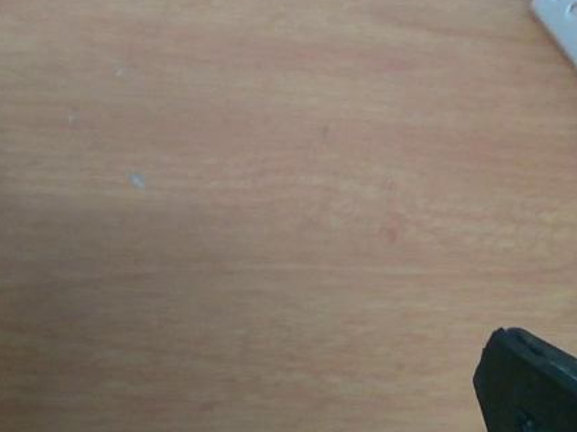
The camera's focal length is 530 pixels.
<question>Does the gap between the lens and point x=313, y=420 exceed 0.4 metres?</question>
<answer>no</answer>
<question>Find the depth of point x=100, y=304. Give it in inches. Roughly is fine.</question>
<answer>~7 inches</answer>
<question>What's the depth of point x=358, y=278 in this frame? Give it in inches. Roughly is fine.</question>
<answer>~9 inches</answer>
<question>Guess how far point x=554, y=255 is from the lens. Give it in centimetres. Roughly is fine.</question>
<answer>~25 centimetres</answer>
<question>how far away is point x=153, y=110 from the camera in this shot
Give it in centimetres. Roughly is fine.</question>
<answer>~24 centimetres</answer>
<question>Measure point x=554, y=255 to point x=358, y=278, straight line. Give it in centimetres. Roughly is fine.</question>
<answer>~9 centimetres</answer>
